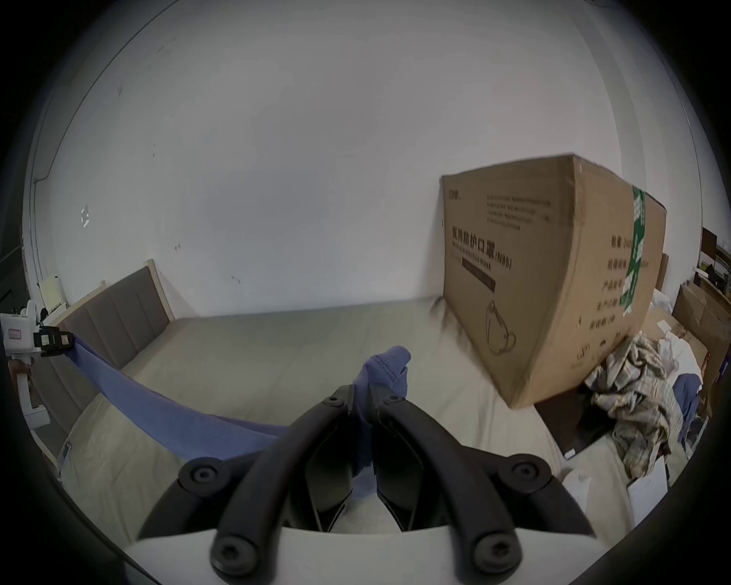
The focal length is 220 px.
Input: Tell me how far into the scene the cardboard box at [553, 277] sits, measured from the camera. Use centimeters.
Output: about 25.7 centimeters
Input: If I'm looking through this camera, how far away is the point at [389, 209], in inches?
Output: about 30.1 inches
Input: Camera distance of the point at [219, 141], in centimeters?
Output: about 62.3 centimeters
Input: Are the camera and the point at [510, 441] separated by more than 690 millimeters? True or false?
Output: false
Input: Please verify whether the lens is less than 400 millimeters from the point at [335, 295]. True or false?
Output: false
